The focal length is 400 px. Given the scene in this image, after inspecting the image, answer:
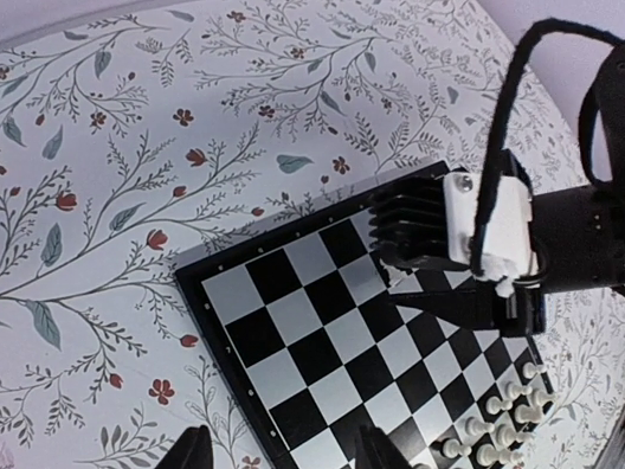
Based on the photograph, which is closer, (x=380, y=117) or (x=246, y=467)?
(x=246, y=467)

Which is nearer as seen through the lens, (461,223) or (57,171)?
(461,223)

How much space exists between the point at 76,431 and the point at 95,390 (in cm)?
3.2

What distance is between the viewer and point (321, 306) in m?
0.28

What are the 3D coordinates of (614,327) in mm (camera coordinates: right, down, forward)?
(446, 132, 470)

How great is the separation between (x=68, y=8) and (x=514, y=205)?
40.9 cm

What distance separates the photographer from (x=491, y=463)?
0.30 meters

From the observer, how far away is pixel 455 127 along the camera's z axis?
0.44 metres

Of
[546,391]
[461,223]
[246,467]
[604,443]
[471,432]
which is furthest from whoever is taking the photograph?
[604,443]

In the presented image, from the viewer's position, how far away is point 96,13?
311mm

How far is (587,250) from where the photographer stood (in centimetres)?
17.3

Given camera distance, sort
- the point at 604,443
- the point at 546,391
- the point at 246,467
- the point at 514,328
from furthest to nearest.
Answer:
the point at 604,443, the point at 546,391, the point at 246,467, the point at 514,328

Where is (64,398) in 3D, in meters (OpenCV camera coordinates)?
(-0.158, 0.106, 0.211)

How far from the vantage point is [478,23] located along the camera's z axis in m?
0.58

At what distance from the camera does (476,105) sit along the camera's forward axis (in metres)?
0.48

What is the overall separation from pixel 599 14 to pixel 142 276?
0.76m

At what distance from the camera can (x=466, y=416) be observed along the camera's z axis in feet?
0.99

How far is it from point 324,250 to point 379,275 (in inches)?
1.93

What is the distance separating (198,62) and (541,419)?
47.3 cm

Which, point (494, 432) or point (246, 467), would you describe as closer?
point (246, 467)

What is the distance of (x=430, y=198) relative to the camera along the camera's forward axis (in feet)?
0.53

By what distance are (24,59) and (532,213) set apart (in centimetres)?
40.1

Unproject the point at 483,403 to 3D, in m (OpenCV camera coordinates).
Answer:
(0.152, 0.147, 0.314)
